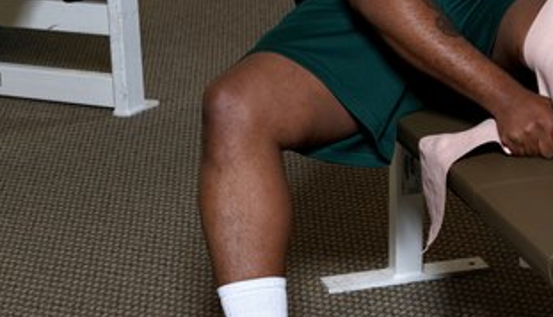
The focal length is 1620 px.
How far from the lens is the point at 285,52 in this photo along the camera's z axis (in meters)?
1.89

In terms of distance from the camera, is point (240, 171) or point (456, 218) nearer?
point (240, 171)

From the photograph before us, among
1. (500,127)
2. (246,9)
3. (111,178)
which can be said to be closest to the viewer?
(500,127)

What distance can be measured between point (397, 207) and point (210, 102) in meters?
0.47

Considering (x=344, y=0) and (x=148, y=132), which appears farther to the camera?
(x=148, y=132)

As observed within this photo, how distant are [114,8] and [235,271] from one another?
1.41 meters

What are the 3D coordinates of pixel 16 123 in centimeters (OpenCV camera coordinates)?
(-50, -7, 310)

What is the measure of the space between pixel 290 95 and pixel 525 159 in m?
0.29

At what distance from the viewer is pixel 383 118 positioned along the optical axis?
1892 mm

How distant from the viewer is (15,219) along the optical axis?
2591 millimetres

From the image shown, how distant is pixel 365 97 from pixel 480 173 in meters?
0.26

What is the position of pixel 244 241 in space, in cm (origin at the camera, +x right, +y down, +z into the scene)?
(-3, 9, 175)

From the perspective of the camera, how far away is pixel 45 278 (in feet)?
7.73

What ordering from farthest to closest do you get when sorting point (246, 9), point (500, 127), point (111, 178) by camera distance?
point (246, 9)
point (111, 178)
point (500, 127)

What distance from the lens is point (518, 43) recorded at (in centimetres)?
182

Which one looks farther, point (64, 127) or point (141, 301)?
point (64, 127)

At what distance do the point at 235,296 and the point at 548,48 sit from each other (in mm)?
428

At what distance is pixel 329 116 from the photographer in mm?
1870

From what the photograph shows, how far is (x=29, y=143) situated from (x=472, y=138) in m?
1.41

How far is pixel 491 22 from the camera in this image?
1907mm

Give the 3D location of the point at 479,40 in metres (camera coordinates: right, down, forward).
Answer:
(0.24, -0.14, 1.93)

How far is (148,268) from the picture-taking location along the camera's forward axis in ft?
7.79

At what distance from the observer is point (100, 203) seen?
2646 mm
